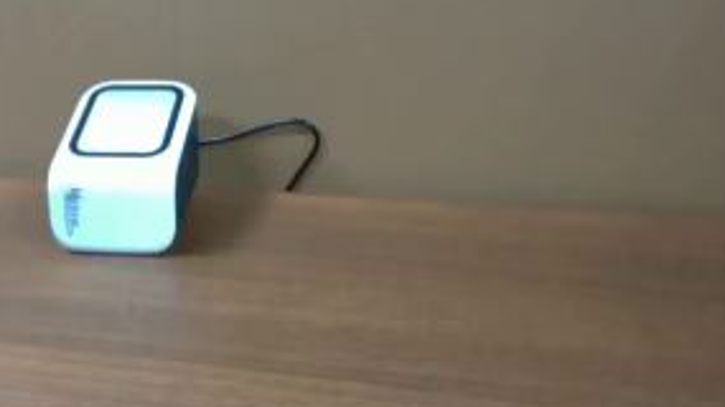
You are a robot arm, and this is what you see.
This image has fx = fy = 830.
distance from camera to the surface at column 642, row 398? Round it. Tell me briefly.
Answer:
Close to 43 cm.
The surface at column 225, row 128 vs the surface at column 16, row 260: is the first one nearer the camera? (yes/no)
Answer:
No
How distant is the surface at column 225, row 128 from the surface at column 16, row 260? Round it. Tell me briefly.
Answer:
20 cm or so.
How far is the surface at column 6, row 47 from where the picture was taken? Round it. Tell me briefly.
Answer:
I'd say 65 cm.
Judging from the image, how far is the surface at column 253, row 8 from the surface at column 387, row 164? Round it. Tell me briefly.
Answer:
They're about 16 cm apart.
